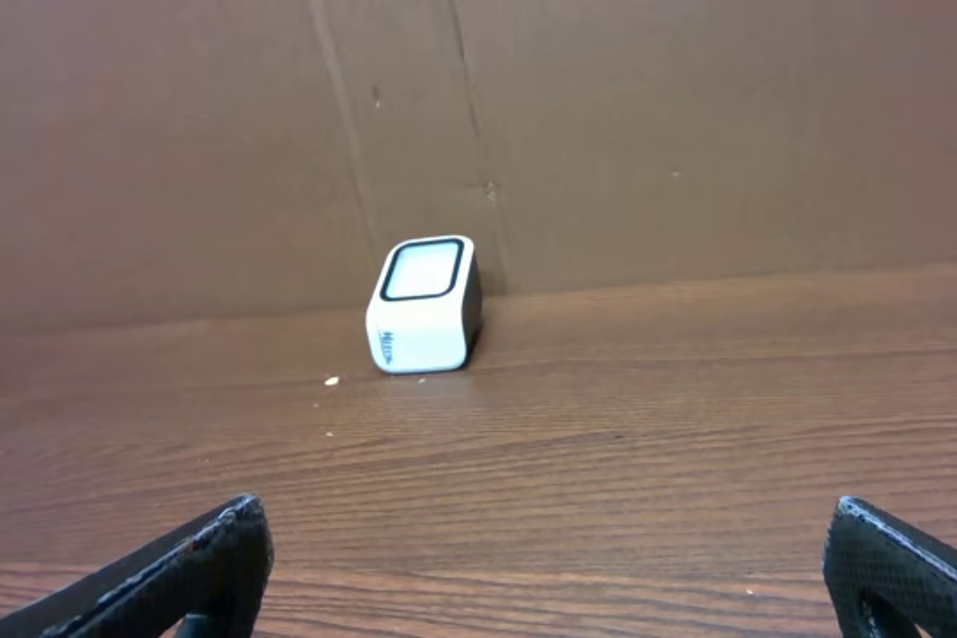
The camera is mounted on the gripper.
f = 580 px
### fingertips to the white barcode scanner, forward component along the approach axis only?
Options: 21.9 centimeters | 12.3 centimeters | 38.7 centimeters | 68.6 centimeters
38.7 centimeters

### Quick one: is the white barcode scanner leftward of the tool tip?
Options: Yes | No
Yes

